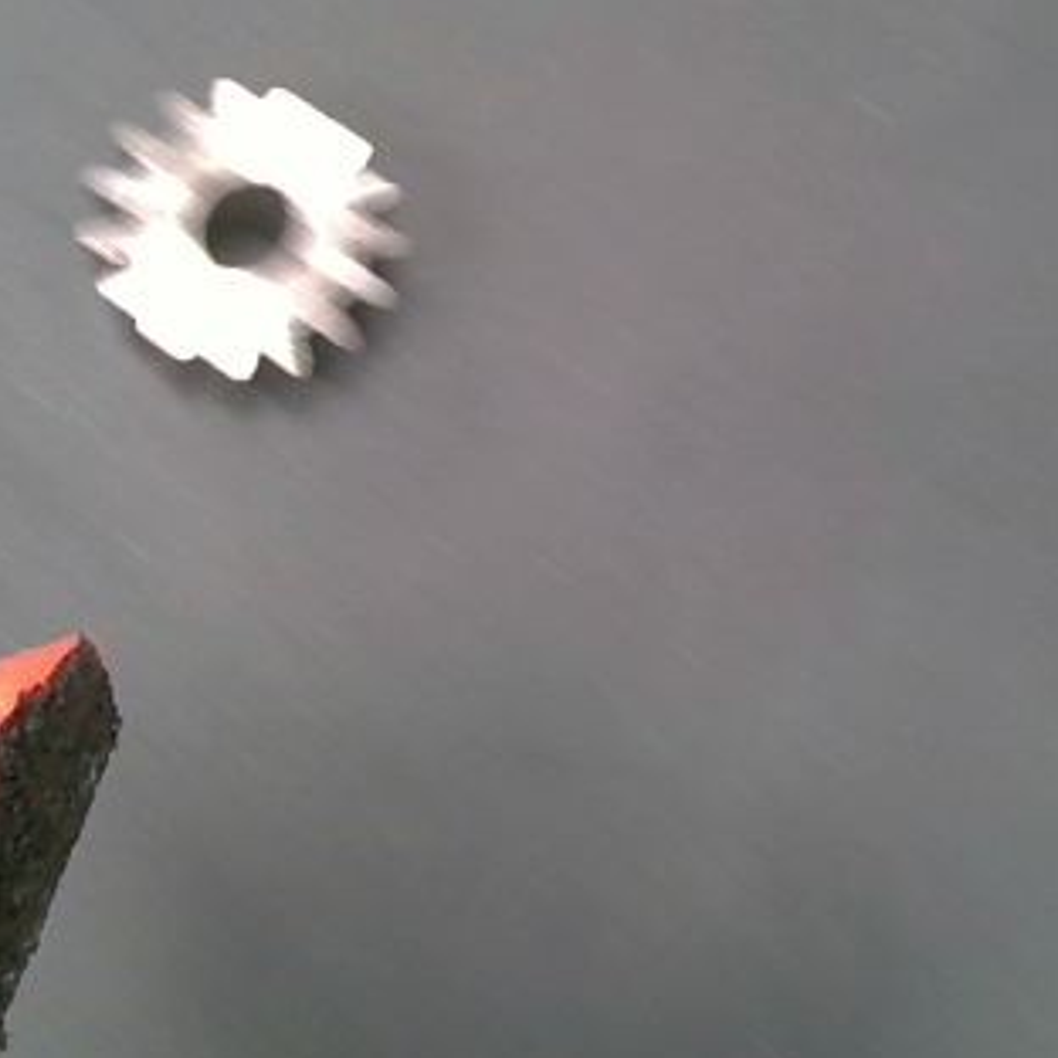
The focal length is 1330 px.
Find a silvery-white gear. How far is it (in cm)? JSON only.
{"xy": [239, 245], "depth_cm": 19.7}
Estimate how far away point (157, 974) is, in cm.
18.3
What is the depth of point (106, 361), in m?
0.200
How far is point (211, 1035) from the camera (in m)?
0.183
